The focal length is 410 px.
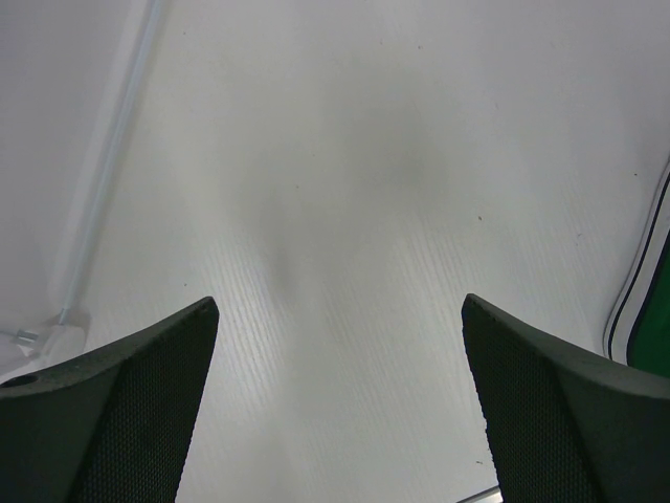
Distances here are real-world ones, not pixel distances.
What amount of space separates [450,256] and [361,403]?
0.133 meters

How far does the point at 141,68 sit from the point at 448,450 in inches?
14.56

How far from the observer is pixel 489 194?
1.047 feet

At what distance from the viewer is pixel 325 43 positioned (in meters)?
0.306

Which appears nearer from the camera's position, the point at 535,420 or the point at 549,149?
the point at 535,420

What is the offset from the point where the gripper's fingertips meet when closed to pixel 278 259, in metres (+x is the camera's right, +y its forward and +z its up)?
(-0.045, 0.158, 0.014)

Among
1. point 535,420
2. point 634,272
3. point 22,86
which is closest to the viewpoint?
point 535,420

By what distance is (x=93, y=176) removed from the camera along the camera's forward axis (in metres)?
0.292

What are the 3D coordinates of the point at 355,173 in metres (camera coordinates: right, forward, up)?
(0.011, 0.311, 0.060)

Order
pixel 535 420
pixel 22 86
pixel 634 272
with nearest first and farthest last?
pixel 535 420
pixel 22 86
pixel 634 272

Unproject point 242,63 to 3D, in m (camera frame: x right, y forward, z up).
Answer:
(-0.073, 0.302, 0.140)

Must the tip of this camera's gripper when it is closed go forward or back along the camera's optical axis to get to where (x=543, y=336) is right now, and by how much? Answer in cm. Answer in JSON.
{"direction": "back", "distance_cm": 4.6}

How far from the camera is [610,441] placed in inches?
2.59

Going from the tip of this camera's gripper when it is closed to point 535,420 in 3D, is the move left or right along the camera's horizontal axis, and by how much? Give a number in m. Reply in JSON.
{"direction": "right", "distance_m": 0.046}

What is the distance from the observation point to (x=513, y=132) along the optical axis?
0.319 m

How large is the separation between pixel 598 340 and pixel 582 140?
160 millimetres

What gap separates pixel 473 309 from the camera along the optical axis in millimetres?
135

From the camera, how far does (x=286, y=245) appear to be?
0.308 meters

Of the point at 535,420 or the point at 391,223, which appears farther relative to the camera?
the point at 391,223

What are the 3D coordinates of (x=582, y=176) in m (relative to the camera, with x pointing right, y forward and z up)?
(0.193, 0.324, 0.061)

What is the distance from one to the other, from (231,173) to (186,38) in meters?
0.104

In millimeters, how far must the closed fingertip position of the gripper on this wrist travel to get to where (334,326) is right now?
167

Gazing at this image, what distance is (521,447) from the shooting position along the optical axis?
0.326 ft

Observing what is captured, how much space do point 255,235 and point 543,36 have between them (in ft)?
0.894

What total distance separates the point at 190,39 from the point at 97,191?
129 millimetres

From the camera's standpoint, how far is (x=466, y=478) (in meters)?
0.323

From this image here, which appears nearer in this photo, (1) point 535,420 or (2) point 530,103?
(1) point 535,420
